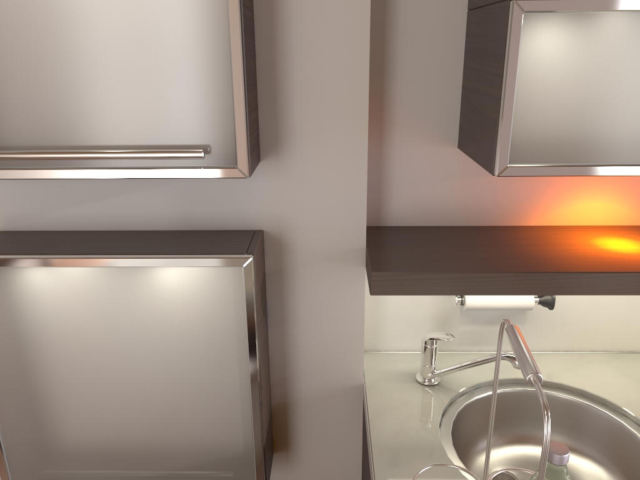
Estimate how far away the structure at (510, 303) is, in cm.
137.1
